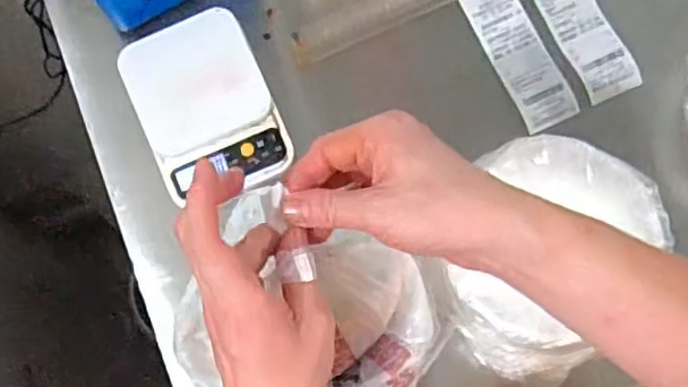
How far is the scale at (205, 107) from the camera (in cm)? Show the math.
Edges: (177, 23), (247, 189)
Physical size ~ 18.4 cm
Apparent size = sqrt((247 - 177)**2 + (189 - 23)**2) = 180 px
Focal length ~ 690 px
Depth = focal length * physical size / apparent size = 690 * 18.4 / 180 = 70.5 cm
